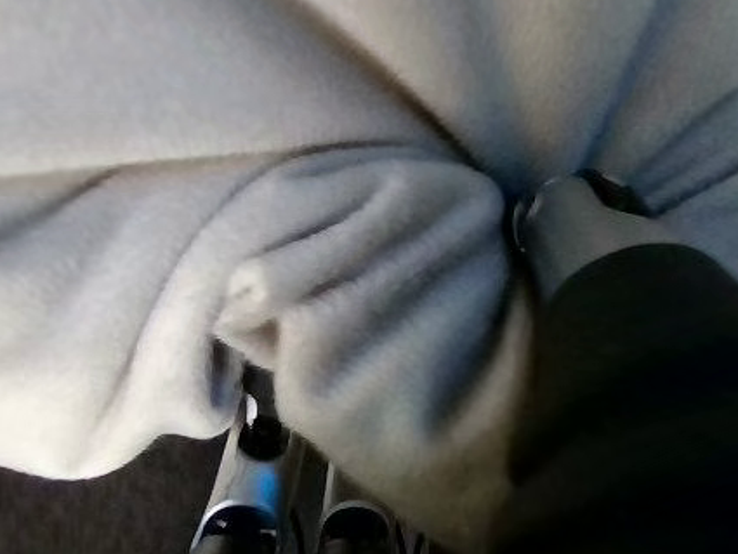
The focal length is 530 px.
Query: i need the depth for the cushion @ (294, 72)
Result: 71 mm
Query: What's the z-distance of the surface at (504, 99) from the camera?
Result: 76 mm
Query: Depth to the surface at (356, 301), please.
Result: 72 mm
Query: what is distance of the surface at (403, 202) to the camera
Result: 73 mm
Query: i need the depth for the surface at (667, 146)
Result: 79 mm
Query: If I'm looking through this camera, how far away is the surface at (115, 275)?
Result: 77 mm
